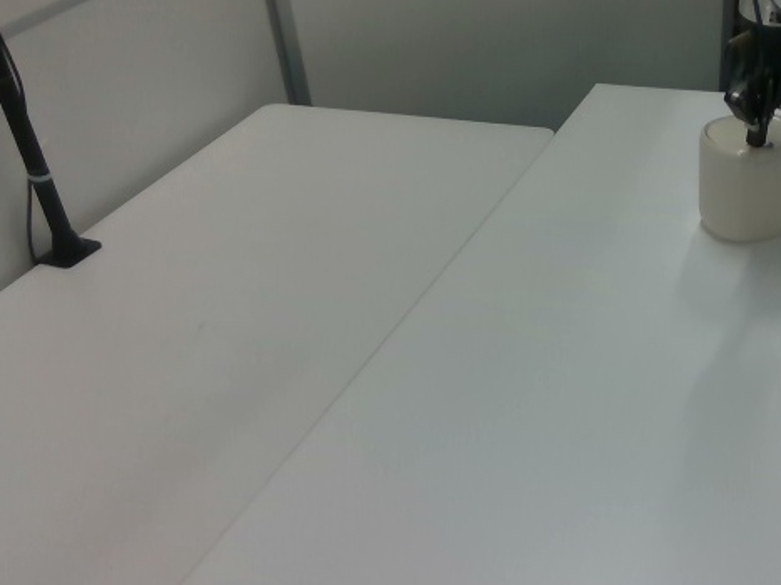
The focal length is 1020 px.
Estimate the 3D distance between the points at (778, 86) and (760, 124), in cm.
5.7
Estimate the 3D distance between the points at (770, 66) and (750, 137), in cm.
12.4
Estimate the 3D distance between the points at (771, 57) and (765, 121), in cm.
11.3
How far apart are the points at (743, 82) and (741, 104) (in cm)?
2.8
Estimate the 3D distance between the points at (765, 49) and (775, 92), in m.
0.085
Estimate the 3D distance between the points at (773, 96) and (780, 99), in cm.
1.3
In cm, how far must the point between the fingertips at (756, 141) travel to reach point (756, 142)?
1.3
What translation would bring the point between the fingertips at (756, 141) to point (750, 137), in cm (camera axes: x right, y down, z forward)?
-1.1, -0.2, -1.2
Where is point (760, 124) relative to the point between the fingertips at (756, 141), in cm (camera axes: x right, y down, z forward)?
-0.2, -1.5, -3.1
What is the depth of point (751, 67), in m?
1.244
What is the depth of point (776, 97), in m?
1.296
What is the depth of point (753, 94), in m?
1.273
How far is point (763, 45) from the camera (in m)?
1.218
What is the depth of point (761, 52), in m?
1.225
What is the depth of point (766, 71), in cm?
125.9
